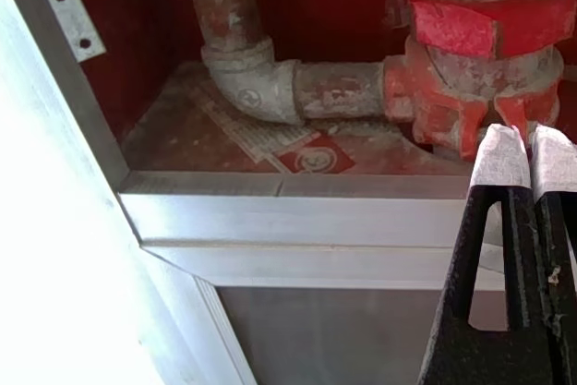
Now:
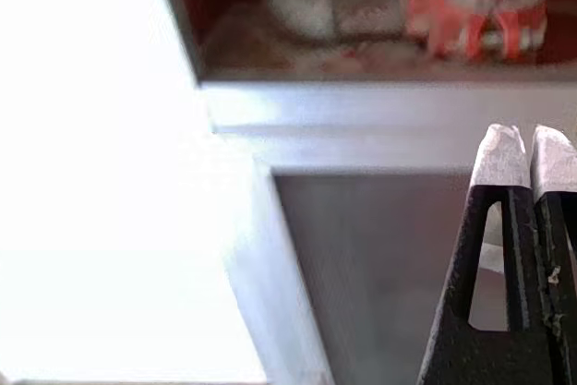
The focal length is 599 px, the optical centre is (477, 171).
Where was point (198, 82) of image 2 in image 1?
[118, 190]
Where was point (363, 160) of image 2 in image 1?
[330, 276]
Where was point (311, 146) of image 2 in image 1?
[265, 259]
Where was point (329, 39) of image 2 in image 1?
[291, 122]
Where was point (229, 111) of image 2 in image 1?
[159, 222]
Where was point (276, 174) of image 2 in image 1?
[222, 289]
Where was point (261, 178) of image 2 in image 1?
[204, 294]
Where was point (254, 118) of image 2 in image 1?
[191, 230]
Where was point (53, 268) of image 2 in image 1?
out of view
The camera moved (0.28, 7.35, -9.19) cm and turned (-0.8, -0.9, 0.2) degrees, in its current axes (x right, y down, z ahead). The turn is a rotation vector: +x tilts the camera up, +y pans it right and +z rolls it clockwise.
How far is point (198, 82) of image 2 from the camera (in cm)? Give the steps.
Same point in image 1: (118, 190)
Lens distortion: small
Corrected for the turn = (118, 190) rotated by (0.8, 0.9, -0.2) degrees = (131, 183)
Shift in y = 183 − 82 = 101 px
Pixels from centre = 183 − 171 = 12 px
Depth = (focal length × move down − pixels from centre × move ahead) ÷ shift = (599 × 7.35 − 12 × (-9.19)) ÷ 101 = (4402.65 − (-110.28)) ÷ 101 = 4512.93 ÷ 101 = 44.7 cm
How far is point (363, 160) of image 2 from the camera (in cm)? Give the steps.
Same point in image 1: (330, 276)
Lens distortion: small
Corrected for the turn = (330, 276) rotated by (0.8, 0.9, -0.2) degrees = (341, 268)
Shift in y = 268 − 160 = 108 px
Pixels from centre = 268 − 171 = 97 px
Depth = (focal length × move down − pixels from centre × move ahead) ÷ shift = (599 × 7.35 − 97 × (-9.19)) ÷ 108 = (4402.65 − (-891.43)) ÷ 108 = 5294.08 ÷ 108 = 49.0 cm
